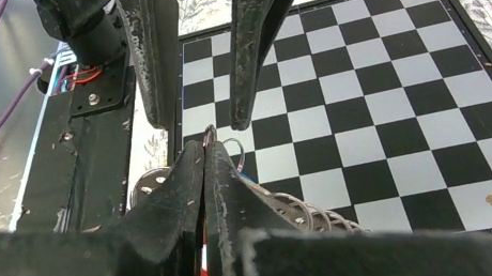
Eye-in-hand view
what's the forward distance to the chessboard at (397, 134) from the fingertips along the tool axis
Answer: 143 mm
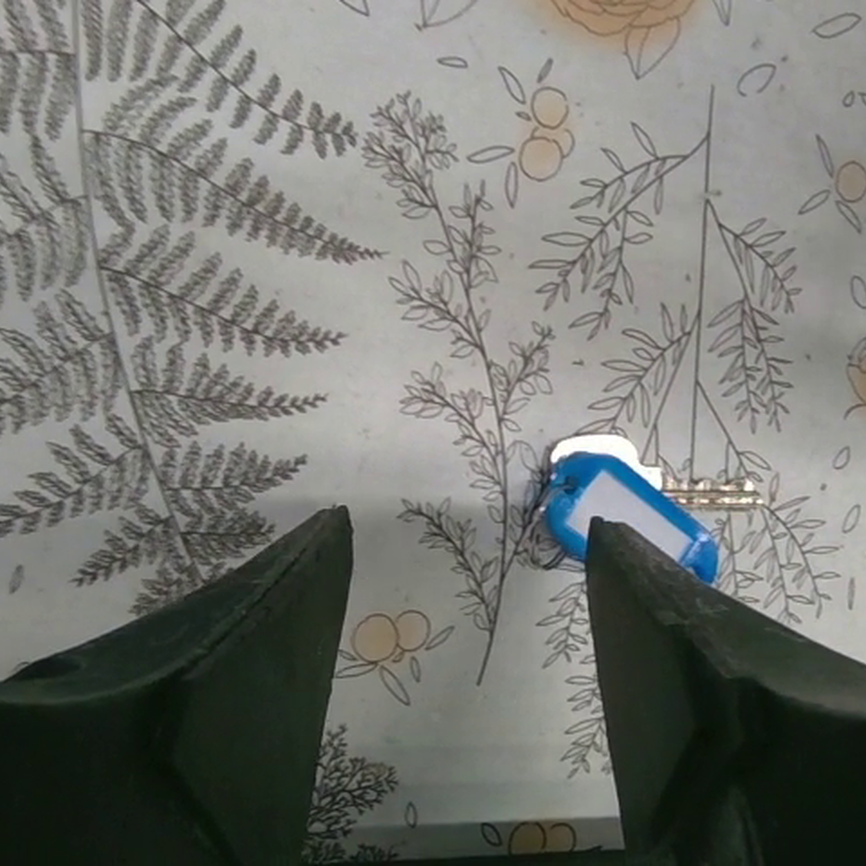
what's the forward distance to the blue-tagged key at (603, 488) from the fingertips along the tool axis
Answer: 17 mm
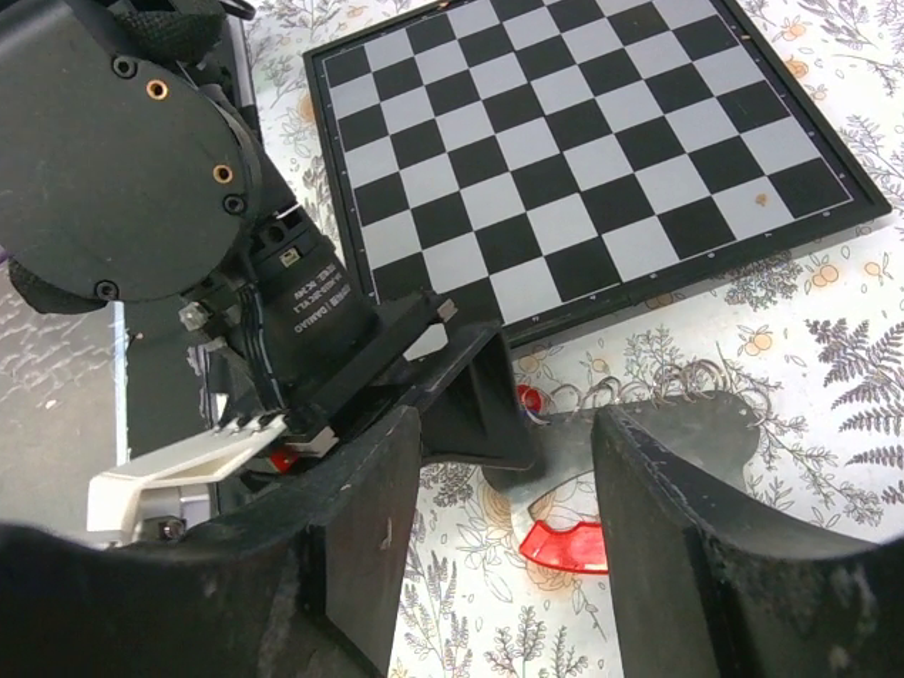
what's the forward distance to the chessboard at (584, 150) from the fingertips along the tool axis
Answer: 275 mm
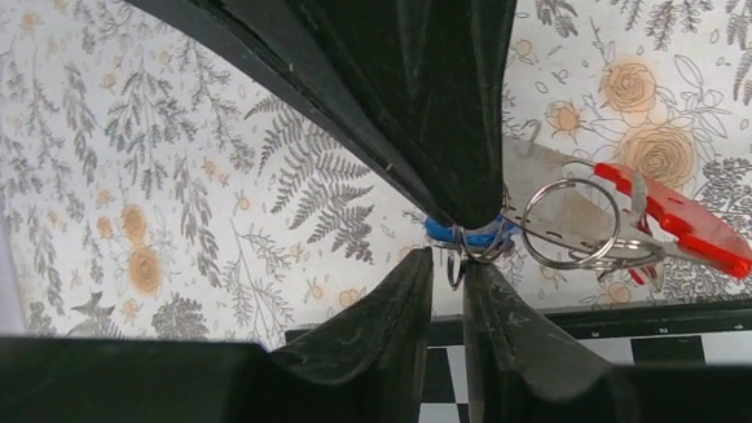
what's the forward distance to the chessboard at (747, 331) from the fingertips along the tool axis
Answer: 44 mm
